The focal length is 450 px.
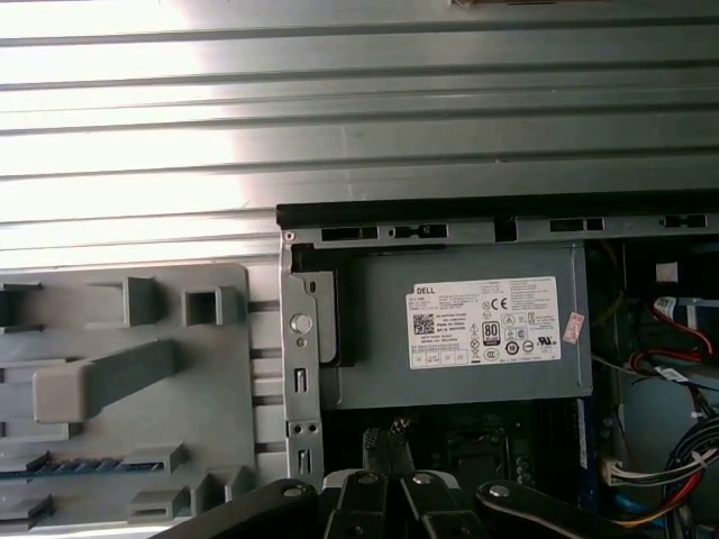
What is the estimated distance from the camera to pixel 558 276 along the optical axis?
226 mm

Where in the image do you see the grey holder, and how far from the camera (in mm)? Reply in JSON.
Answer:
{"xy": [225, 383], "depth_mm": 370}

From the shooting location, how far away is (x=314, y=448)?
20.7 centimetres

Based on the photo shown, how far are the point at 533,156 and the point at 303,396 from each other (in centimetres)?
30.1

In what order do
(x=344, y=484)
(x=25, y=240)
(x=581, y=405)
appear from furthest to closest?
(x=25, y=240), (x=581, y=405), (x=344, y=484)

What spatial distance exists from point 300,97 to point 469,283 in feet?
0.819

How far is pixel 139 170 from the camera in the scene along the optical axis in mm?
380

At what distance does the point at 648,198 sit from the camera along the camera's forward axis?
21.7 centimetres

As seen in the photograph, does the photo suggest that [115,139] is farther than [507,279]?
Yes

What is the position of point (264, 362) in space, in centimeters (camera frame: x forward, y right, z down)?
(37.7, -7.9, 7.3)

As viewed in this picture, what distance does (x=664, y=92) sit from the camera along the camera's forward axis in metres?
0.393

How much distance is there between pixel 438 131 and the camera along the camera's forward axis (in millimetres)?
387

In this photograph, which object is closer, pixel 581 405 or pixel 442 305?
pixel 442 305

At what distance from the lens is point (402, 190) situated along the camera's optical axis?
0.385m

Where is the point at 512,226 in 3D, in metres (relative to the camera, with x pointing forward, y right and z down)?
(0.218, 0.076, -0.024)

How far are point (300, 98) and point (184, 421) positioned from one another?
292 millimetres

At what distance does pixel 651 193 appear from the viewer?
217 millimetres

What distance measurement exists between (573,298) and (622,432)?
21.4 cm
